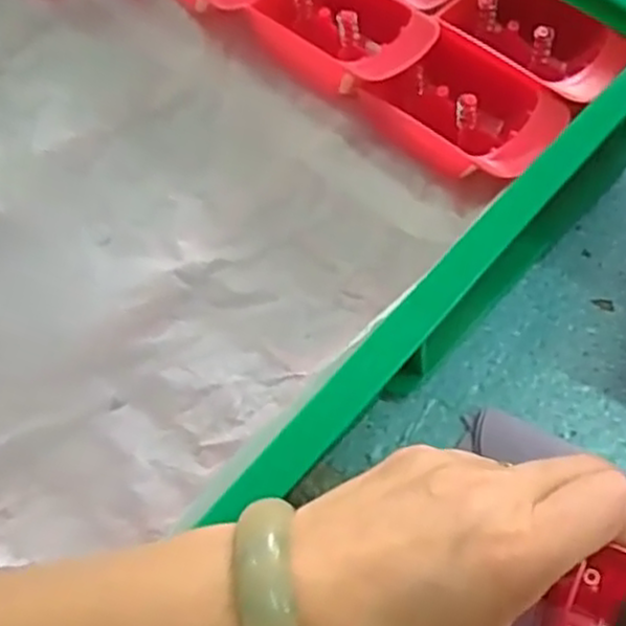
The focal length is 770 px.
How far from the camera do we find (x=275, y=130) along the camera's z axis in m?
0.366

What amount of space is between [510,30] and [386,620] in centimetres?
25.8

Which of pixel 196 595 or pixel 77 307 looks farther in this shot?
pixel 77 307

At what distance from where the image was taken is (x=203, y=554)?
0.714 feet

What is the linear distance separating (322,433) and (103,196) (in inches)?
6.48

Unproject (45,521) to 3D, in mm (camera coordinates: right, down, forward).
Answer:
(-102, 82, 308)

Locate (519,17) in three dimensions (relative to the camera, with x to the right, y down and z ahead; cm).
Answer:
(9.3, -13.1, 34.5)

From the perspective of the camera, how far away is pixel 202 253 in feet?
1.127

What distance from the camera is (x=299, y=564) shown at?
0.211 metres

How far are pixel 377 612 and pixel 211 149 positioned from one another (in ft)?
0.764

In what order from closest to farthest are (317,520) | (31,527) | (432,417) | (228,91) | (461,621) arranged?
(461,621)
(317,520)
(31,527)
(432,417)
(228,91)

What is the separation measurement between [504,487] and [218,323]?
157mm

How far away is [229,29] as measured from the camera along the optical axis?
39.4cm

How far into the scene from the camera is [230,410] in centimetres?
31.1

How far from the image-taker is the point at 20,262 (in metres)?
0.351

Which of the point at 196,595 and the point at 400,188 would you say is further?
the point at 400,188

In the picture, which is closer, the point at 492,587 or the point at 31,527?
the point at 492,587

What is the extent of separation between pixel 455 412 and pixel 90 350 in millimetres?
157

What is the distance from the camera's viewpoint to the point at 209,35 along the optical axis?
1.295 feet

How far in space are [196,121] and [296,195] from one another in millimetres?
63

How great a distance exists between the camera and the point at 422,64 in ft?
1.094

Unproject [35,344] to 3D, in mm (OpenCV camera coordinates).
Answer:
(-112, 14, 333)

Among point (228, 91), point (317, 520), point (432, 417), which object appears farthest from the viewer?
point (228, 91)
